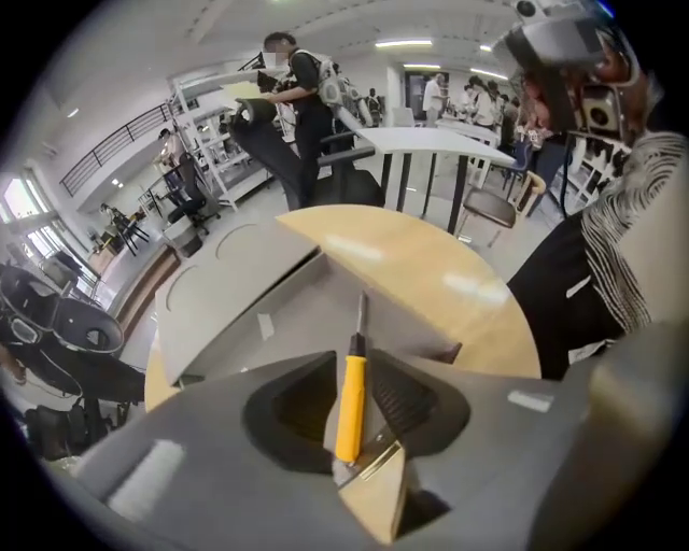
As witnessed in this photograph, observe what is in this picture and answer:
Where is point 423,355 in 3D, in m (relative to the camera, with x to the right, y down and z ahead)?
(0.076, 0.081, 0.143)

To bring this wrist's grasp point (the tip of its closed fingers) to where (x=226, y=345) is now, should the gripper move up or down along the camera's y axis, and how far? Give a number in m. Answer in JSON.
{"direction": "down", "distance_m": 0.022}

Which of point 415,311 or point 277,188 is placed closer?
point 415,311

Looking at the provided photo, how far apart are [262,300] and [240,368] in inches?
3.45

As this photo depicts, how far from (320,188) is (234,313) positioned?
105.9 centimetres

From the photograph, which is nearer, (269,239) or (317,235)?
(269,239)

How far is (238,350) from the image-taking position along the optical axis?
6.15 inches

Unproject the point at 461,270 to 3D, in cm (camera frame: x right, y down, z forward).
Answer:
(16.4, -0.6, 20.5)

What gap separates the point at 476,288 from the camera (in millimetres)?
186

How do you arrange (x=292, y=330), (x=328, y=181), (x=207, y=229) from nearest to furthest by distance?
(x=292, y=330) → (x=328, y=181) → (x=207, y=229)

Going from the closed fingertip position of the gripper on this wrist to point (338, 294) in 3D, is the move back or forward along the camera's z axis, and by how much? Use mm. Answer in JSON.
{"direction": "forward", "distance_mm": 83}

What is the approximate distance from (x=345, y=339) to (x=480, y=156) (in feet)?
2.81

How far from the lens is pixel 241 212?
1.97m

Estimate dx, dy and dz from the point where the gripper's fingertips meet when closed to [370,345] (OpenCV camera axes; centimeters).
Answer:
(1.7, 2.0, 4.8)

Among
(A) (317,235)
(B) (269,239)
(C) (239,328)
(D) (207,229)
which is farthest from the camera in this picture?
(D) (207,229)

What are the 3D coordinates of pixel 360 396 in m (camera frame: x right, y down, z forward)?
(0.011, 0.104, 0.119)

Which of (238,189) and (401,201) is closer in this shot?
(401,201)

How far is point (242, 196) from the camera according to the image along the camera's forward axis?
2.33m

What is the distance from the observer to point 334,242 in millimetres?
266

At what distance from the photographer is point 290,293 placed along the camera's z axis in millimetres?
181

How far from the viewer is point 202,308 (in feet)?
0.49

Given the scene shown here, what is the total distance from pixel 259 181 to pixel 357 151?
91.70 inches

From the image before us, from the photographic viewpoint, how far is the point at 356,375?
0.14 meters

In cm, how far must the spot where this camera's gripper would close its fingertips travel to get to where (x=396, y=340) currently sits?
6.7

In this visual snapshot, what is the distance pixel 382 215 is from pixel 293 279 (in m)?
0.21

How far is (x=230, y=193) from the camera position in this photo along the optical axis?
205.8cm

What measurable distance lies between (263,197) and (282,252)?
2.56 m
